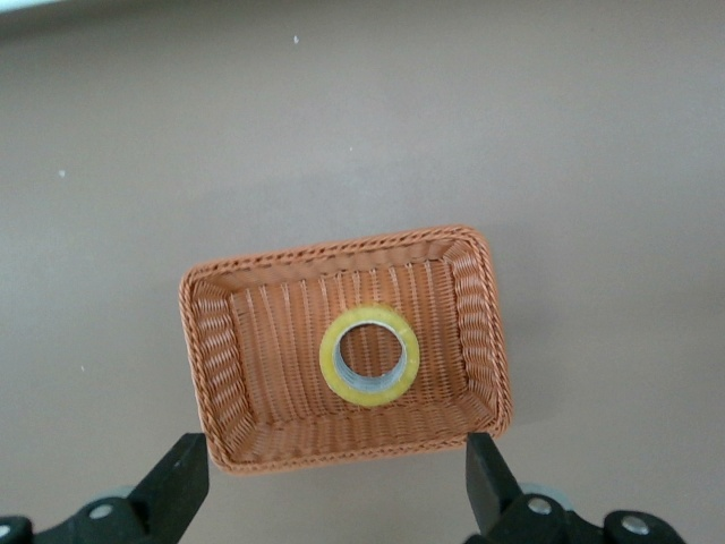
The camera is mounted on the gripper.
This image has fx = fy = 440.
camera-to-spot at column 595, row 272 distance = 53.0 cm.
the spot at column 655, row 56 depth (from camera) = 51.3 cm.
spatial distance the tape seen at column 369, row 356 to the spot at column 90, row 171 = 41.3 cm.
